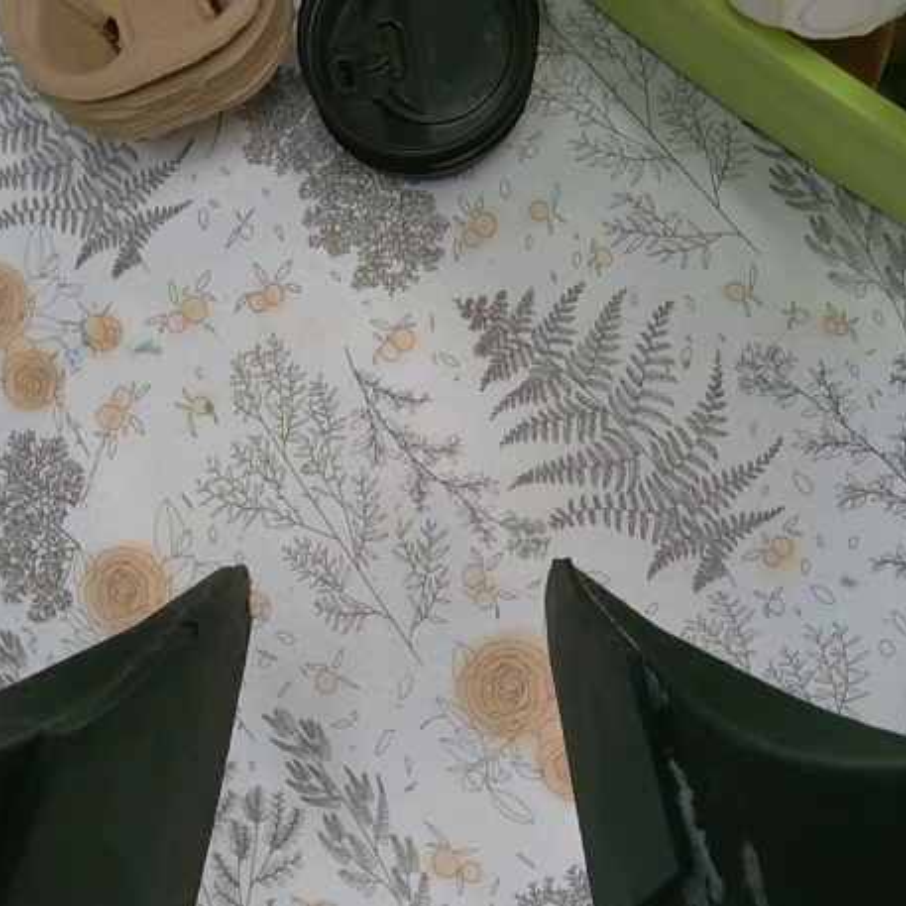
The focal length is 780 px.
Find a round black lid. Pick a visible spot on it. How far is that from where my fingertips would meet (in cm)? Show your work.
Where the fingertips would meet: pixel (397, 584), depth ≈ 14.9 cm
Round black lid: pixel (419, 84), depth ≈ 30.6 cm
Forward = object depth - fingertip depth = 30.6 - 14.9 = 15.7 cm
Right of the fingertips ≈ 0.7 cm
Down from the fingertips ≈ -17.7 cm
Total distance = √(forward² + right² + down²) = √(15.7² + 0.7² + (-17.7)²) = 23.7 cm
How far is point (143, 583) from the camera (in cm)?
34.2
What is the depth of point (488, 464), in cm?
32.8
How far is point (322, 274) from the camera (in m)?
0.340
